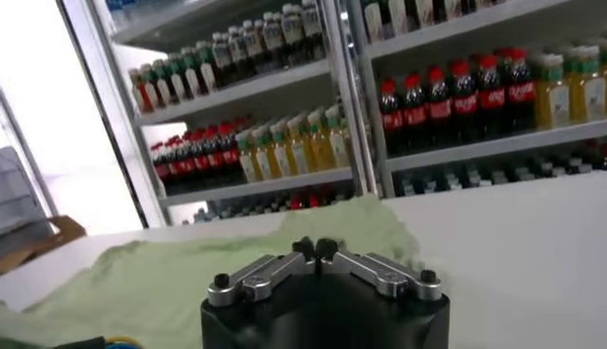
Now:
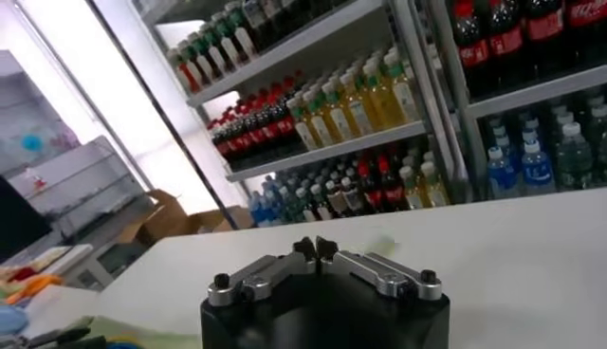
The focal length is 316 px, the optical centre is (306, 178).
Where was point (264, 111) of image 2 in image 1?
[212, 140]
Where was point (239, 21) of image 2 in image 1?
[206, 58]
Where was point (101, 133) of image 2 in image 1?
[10, 143]
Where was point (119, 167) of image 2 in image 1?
[20, 185]
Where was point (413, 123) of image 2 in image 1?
[343, 169]
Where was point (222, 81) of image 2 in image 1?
[177, 106]
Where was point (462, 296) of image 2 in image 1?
[368, 246]
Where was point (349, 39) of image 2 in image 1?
[298, 96]
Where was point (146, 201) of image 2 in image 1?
[44, 228]
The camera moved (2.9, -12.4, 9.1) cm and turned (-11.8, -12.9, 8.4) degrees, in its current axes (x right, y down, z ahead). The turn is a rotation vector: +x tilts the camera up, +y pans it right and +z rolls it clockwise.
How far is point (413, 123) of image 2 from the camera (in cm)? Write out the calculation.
Same point in image 1: (343, 169)
Lens distortion: small
Corrected for the turn = (343, 169) rotated by (11.8, 12.9, -8.4) degrees = (414, 89)
Disparity in y = 89 − 123 = -34 px
Pixels from centre = 89 − 178 = -89 px
Depth = (focal length × move down − pixels from centre × move ahead) ÷ disparity = (316 × (-12.4) − (-89) × 9.1) ÷ (-34) = (-3918.4 − (-809.9)) ÷ (-34) = -3108.5 ÷ (-34) = 91.4 cm
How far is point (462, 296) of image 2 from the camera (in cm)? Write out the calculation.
Same point in image 1: (368, 246)
Lens distortion: small
Corrected for the turn = (368, 246) rotated by (11.8, 12.9, -8.4) degrees = (450, 167)
Disparity in y = 167 − 296 = -129 px
Pixels from centre = 167 − 178 = -11 px
Depth = (focal length × move down − pixels from centre × move ahead) ÷ disparity = (316 × (-12.4) − (-11) × 9.1) ÷ (-129) = (-3918.4 − (-100.1)) ÷ (-129) = -3818.3 ÷ (-129) = 29.6 cm
